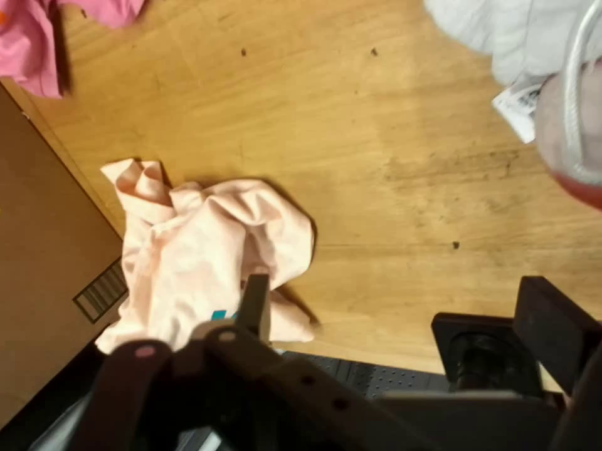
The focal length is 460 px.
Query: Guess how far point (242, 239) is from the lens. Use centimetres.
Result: 37.0 centimetres
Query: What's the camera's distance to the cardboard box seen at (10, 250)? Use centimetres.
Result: 44.9 centimetres
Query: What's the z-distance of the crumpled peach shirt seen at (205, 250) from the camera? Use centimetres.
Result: 36.7 centimetres
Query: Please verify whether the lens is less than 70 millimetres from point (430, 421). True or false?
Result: false
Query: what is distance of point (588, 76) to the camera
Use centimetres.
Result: 18.1 centimetres
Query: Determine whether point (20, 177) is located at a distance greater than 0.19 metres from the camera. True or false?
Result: true
